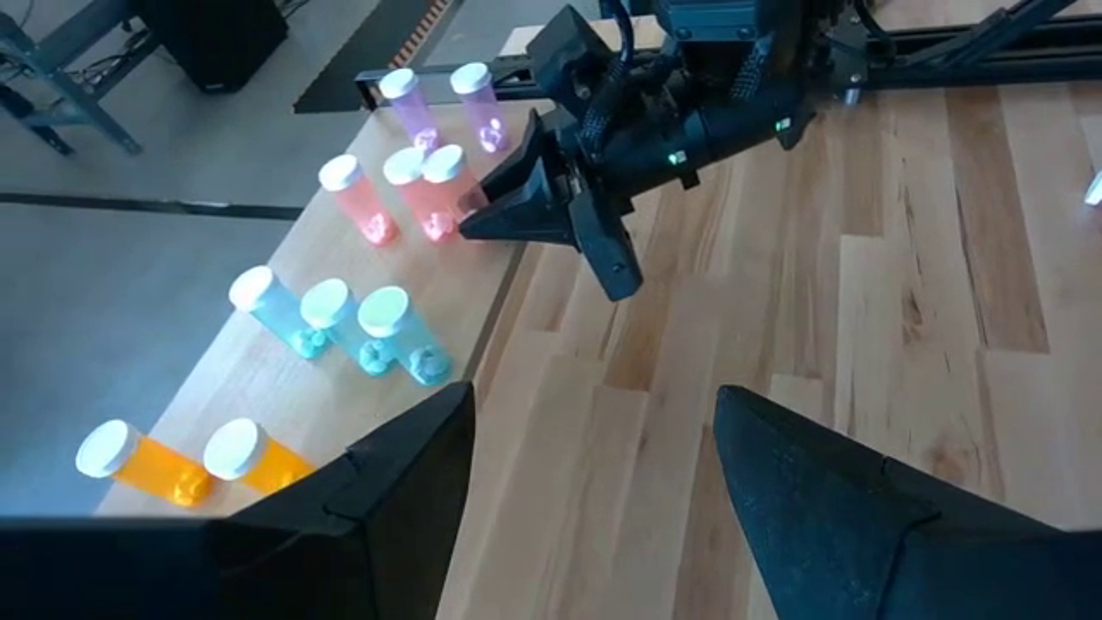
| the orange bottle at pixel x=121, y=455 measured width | 24 mm. |
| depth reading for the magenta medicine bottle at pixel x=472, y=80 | 376 mm. |
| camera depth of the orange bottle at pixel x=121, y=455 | 260 mm. |
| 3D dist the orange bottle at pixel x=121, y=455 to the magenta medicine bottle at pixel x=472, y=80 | 293 mm. |
